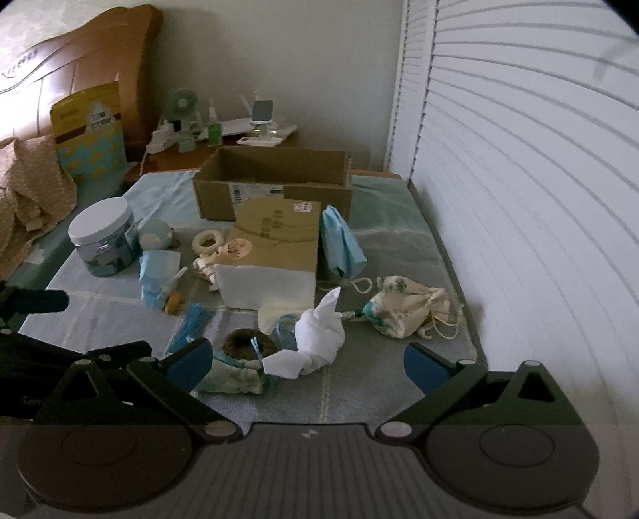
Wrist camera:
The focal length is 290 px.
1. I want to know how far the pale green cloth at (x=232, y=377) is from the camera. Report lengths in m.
The depth is 0.219m.
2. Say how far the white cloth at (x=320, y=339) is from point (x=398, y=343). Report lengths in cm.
I'd say 8.4cm.
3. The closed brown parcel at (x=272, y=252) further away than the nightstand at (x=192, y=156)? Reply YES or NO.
NO
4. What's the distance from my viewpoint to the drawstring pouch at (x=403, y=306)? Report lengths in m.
I'd estimate 0.276m.
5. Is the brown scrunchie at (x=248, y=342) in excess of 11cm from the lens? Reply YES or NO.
YES
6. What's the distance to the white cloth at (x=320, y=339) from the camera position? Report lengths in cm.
The white cloth at (x=320, y=339) sits about 24.6cm away.
